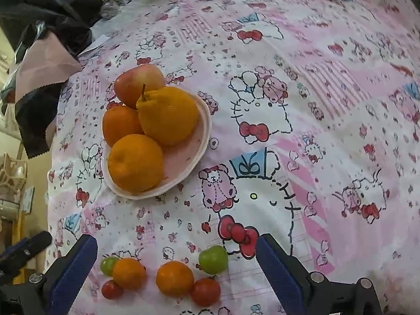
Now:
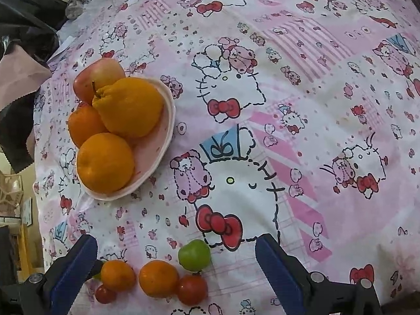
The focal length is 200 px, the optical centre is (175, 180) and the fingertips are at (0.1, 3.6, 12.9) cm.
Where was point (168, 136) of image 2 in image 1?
[202, 148]
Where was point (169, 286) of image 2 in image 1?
[186, 286]
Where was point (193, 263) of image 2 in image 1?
[212, 267]
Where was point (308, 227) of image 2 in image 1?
[317, 243]
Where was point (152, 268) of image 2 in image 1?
[171, 268]
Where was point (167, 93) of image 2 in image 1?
[204, 109]
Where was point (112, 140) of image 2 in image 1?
[148, 142]
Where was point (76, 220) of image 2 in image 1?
[92, 214]
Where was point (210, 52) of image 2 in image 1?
[247, 78]
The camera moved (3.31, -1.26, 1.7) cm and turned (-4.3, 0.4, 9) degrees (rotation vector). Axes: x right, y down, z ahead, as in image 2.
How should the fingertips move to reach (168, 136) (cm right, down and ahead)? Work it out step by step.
Same point in image 1: (202, 148)
Lens distortion: small
Without the rotation = (202, 148) rotated by (4.3, -0.4, -9) degrees = (194, 129)
Parallax in x = 194 − 168 = 26 px
Pixels from centre = 194 − 175 = 19 px
Depth = (focal length × move right − pixels from centre × move ahead) ÷ parallax = (200 × 3.31 − 19 × 1.7) ÷ 26 = (662 − 32.3) ÷ 26 = 629.7 ÷ 26 = 24.2 cm
Right of the camera = (x − centre x) × depth ÷ focal length = (168 − 175) × 24.2 ÷ 200 = -0.8 cm
Down from the camera = (y − centre y) × depth ÷ focal length = (136 − 180) × 24.2 ÷ 200 = -5.3 cm
From the fingertips = (right, down, depth) − fingertips = (-0.8, -5.3, 24.2) − (0.1, 3.6, 12.9) = (-0.9, -8.9, 11.3) cm
Is that point where the fingertips would close? no
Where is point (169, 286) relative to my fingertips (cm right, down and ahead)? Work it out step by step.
Same point in image 1: (186, 286)
Lens distortion: too large to triangulate
Depth ≈ 18.7 cm
Right of the camera ≈ -0.6 cm
Down from the camera ≈ 11.1 cm
From the fingertips = (right, down, depth) − fingertips = (-0.6, 11.1, 18.7) − (0.1, 3.6, 12.9) = (-0.7, 7.5, 5.8) cm
Is that point where the fingertips would close? no
